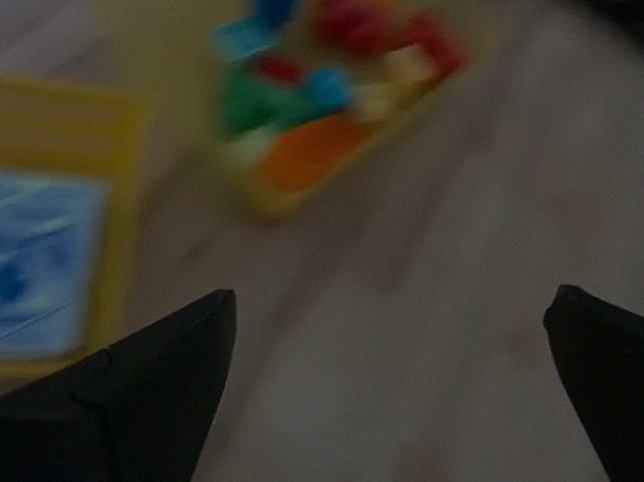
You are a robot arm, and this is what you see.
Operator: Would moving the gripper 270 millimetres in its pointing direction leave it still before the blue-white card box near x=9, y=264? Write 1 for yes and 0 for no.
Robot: 0
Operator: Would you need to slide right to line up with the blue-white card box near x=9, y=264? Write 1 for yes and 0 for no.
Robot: 0
